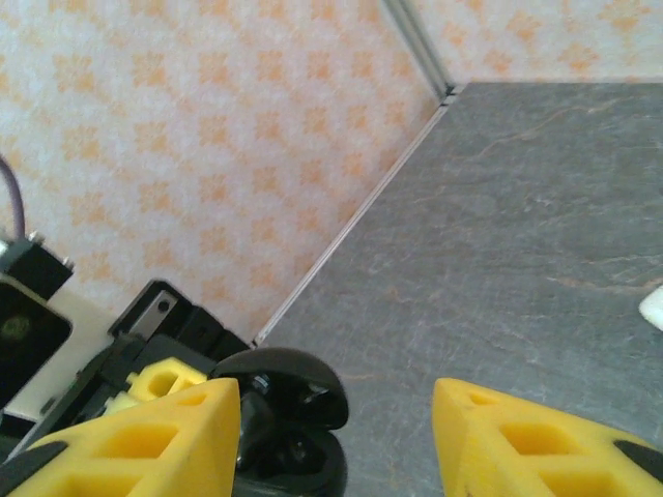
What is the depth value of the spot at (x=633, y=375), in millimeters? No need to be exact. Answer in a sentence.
The range from the camera to the spot at (x=633, y=375) is 378 millimetres.
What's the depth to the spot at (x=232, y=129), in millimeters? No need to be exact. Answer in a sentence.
The estimated depth of the spot at (x=232, y=129) from the camera is 673 millimetres.
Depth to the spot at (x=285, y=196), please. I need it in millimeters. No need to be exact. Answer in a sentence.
The range from the camera to the spot at (x=285, y=196) is 765 millimetres.
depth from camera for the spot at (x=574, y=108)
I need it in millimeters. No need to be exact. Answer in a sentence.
The camera's distance to the spot at (x=574, y=108) comes out to 598 millimetres.
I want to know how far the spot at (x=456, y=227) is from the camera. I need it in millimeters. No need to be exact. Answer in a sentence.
The photo places the spot at (x=456, y=227) at a depth of 608 millimetres.
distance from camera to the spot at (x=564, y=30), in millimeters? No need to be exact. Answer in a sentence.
The z-distance from the camera to the spot at (x=564, y=30) is 581 millimetres.
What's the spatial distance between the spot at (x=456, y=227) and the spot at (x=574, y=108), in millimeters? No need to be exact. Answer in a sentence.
Going straight from the spot at (x=456, y=227) to the spot at (x=574, y=108) covers 249 millimetres.
